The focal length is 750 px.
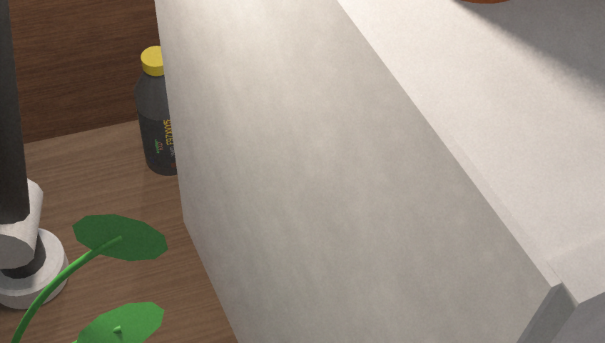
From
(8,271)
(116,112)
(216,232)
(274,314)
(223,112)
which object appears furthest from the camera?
(116,112)

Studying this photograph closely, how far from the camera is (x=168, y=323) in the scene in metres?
0.756

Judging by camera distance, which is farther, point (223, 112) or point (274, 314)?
point (274, 314)

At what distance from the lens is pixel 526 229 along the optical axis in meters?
0.217

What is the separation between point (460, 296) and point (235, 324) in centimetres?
49.3

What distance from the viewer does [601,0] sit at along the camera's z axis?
0.927 feet

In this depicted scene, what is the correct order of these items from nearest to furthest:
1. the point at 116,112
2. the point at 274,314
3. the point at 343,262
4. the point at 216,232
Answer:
the point at 343,262
the point at 274,314
the point at 216,232
the point at 116,112

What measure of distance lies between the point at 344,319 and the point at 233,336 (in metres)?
0.380

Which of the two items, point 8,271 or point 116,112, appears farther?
point 116,112

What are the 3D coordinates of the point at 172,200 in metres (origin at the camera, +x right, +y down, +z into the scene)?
(-0.147, 0.033, 0.847)

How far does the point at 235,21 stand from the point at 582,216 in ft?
0.776

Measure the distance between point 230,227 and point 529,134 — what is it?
38.2 centimetres

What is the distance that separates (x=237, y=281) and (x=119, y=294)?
0.186m

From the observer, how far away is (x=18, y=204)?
65.7 centimetres

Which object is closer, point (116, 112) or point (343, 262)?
point (343, 262)

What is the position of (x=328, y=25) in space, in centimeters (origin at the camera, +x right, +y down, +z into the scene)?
(1.0, -5.6, 28.9)

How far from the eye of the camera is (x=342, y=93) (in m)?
0.298

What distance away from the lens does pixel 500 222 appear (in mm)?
220

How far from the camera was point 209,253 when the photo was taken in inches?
28.95

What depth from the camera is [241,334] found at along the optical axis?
0.714 meters

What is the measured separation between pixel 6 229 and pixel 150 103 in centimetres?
19.6

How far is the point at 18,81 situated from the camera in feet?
3.503

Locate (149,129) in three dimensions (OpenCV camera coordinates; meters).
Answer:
(-0.164, -0.045, 0.808)
